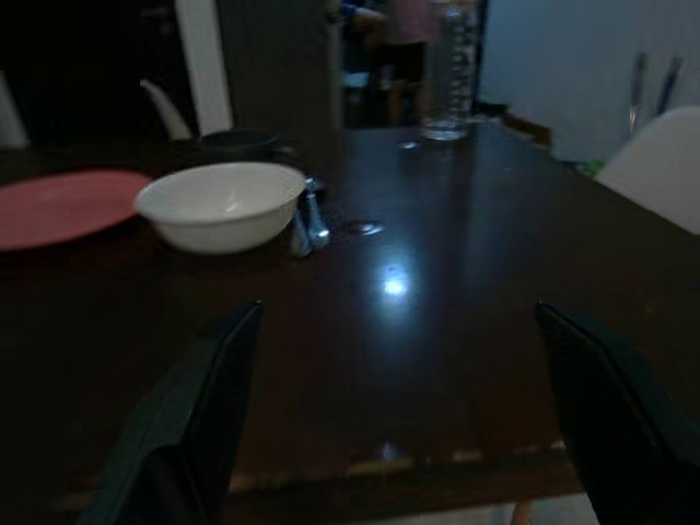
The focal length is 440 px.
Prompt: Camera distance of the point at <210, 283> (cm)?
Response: About 35.7 centimeters

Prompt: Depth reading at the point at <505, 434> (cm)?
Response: About 20.9 centimeters

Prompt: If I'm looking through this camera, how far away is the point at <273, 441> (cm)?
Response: About 21.4 centimeters

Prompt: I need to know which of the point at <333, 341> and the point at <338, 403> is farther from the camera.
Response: The point at <333, 341>

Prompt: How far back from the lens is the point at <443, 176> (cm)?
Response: About 56.9 centimeters

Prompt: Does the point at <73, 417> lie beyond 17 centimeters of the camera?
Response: Yes

